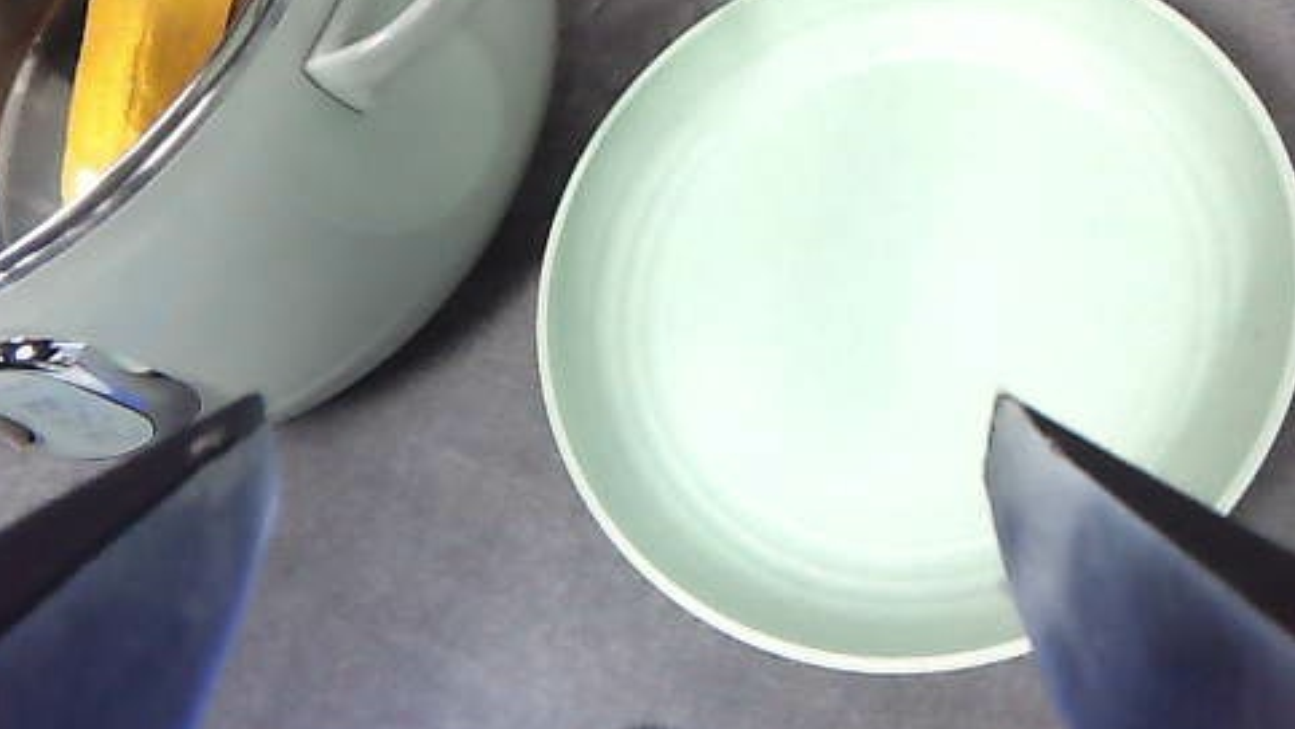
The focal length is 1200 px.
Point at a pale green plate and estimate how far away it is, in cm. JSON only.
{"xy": [937, 175], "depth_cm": 34.7}
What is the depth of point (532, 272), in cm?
39.9
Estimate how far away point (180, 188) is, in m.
0.292
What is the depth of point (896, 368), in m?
0.329
